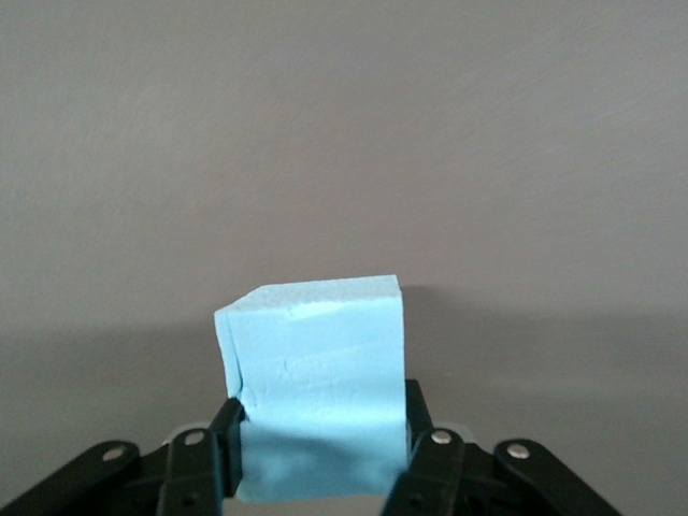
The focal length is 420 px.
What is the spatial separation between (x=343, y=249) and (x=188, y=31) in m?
0.135

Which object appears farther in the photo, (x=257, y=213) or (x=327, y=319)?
(x=257, y=213)

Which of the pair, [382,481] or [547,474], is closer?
[547,474]

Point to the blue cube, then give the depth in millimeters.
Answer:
(317, 377), 125 millimeters

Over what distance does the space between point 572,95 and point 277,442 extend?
207 millimetres

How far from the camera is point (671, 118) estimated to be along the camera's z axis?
0.204m

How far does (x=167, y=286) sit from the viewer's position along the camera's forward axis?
21.8cm

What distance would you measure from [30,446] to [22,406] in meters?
0.023

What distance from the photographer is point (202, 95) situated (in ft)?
0.689

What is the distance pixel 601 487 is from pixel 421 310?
0.136m

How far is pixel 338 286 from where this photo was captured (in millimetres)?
167

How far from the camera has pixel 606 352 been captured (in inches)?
8.41

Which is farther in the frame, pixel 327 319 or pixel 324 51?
pixel 324 51

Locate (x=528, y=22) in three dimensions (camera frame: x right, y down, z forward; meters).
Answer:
(0.089, -0.117, 0.203)

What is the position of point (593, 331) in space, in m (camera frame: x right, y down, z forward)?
(0.128, 0.037, 0.213)

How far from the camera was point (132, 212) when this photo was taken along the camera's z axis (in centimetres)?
21.6

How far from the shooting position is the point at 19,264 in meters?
0.219

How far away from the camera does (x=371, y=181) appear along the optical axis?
211 mm
